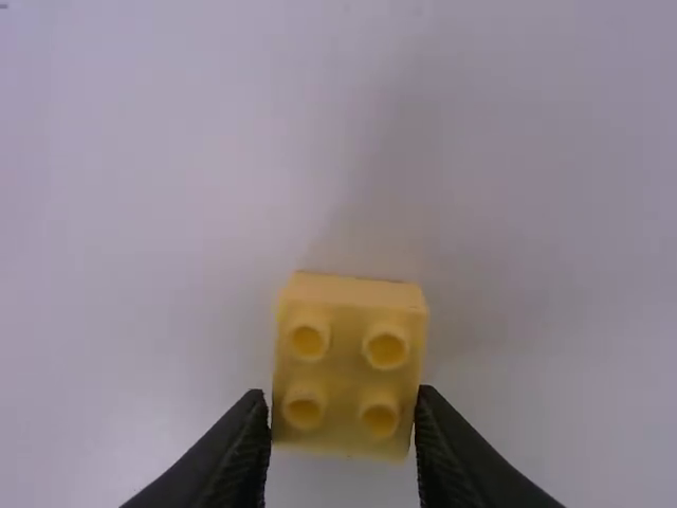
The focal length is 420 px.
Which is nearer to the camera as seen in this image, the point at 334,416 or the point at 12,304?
the point at 334,416

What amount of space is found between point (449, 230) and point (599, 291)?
4.1cm

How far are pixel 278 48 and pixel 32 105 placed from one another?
0.061m

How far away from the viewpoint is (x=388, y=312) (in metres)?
0.085

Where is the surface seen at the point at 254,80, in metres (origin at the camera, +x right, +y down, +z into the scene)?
(-0.019, -0.041, 0.094)

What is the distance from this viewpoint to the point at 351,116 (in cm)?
9.5

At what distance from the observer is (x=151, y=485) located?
5.7 cm

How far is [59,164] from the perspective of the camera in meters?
0.101

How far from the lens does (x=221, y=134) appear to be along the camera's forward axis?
97mm

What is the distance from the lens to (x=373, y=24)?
9.0 centimetres

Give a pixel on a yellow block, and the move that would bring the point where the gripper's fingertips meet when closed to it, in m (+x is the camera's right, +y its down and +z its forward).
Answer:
(352,364), offset (0.002, -0.013, -0.009)

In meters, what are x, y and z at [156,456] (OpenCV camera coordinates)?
(-0.054, 0.058, 0.120)

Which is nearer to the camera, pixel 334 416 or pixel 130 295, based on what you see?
pixel 334 416

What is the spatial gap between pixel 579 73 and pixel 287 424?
0.099m

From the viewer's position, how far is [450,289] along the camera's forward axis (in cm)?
10.3

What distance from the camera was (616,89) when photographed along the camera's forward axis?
0.298ft

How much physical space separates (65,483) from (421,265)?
125 millimetres
